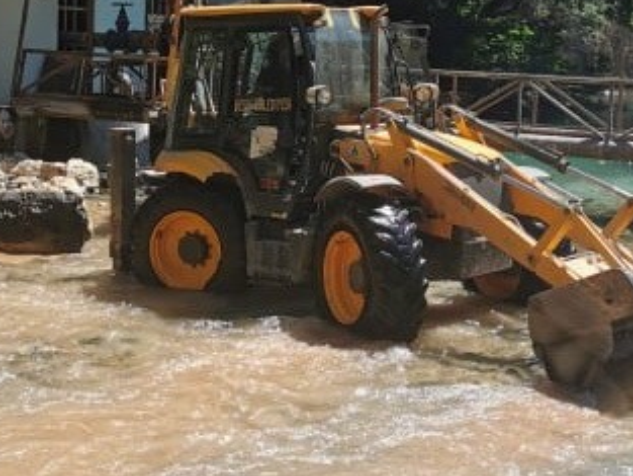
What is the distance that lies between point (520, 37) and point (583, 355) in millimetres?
24860

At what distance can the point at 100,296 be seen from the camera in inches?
353

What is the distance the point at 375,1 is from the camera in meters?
28.8

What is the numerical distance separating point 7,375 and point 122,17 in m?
12.1

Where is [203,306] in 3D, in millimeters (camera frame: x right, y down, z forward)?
(-834, 507, 8714)

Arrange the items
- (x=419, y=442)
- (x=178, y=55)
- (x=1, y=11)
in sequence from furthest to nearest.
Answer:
(x=1, y=11)
(x=178, y=55)
(x=419, y=442)

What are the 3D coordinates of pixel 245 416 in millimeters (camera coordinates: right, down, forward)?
(-375, 940, 6275)

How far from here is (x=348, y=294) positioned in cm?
782

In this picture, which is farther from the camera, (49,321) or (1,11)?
(1,11)

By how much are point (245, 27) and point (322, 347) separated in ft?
7.76

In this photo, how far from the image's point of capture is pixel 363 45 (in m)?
8.35

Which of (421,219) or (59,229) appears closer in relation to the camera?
(421,219)

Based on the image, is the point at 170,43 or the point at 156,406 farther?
the point at 170,43

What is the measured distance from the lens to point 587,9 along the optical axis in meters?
31.7

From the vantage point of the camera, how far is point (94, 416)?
612 centimetres

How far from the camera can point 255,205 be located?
8435mm

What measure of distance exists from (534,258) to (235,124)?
2490 millimetres

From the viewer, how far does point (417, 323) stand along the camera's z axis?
7501 millimetres

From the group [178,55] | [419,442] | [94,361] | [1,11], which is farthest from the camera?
[1,11]

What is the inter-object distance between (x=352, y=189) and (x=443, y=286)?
7.58 ft

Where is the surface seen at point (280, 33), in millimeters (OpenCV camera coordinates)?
(-251, -1407, 8153)

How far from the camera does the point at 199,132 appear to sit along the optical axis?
8.76m

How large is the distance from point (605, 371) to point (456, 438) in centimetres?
143
